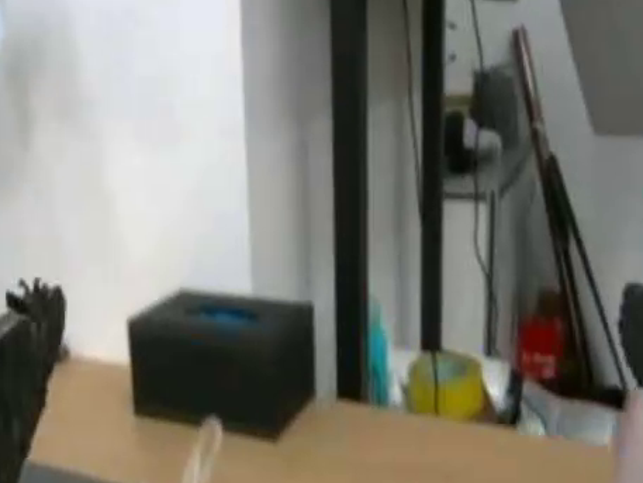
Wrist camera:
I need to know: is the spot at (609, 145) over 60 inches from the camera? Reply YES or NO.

YES.

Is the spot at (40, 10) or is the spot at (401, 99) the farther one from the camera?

The spot at (401, 99).

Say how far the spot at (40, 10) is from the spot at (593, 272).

About 98.0 inches.

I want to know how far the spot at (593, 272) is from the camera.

About 114.6 inches.

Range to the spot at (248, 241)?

About 35.7 inches.

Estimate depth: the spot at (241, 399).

About 31.2 inches.

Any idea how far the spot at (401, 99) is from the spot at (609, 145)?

About 65.9 inches.

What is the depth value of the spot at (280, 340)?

About 30.9 inches.

